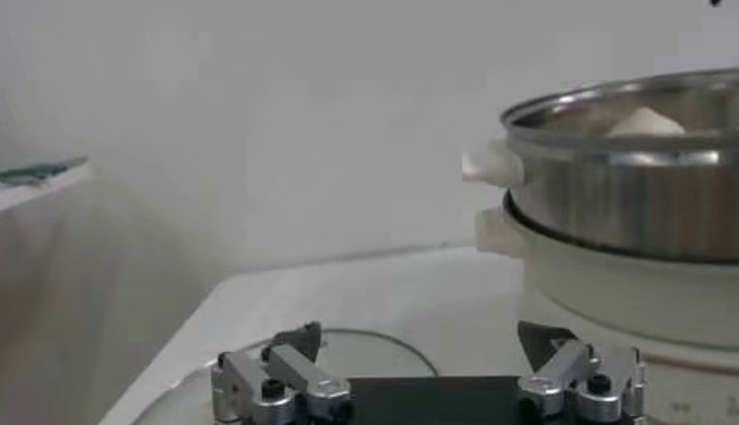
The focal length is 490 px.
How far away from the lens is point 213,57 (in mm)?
680

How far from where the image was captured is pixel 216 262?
77.4 cm

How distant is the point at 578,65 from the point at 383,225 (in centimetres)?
34.6

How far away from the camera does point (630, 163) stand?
26.6 centimetres

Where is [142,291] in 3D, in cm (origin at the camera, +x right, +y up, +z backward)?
(-36.2, -12.6, -80.3)

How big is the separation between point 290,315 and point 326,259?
156mm

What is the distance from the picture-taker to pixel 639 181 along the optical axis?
26.5 cm

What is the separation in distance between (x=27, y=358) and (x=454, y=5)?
0.896m

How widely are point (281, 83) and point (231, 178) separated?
0.525 ft

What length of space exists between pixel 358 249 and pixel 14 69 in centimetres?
54.8

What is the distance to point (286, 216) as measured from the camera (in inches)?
29.16

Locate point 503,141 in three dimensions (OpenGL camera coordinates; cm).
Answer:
(10.6, 5.6, -38.3)

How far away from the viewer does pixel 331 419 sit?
15.4 cm

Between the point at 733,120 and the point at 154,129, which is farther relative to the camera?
the point at 154,129

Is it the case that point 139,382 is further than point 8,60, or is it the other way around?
point 8,60

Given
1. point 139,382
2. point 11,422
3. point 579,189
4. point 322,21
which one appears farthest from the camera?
point 11,422

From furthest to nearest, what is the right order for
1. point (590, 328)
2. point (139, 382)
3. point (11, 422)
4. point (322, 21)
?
1. point (11, 422)
2. point (322, 21)
3. point (139, 382)
4. point (590, 328)

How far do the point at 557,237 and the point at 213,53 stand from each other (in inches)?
21.32

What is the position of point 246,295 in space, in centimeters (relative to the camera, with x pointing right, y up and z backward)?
(-17.0, -11.5, -68.8)

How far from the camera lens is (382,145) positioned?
27.36 inches

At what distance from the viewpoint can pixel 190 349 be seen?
0.573 meters

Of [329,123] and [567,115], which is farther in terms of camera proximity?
[329,123]

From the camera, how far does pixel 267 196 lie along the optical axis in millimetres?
734
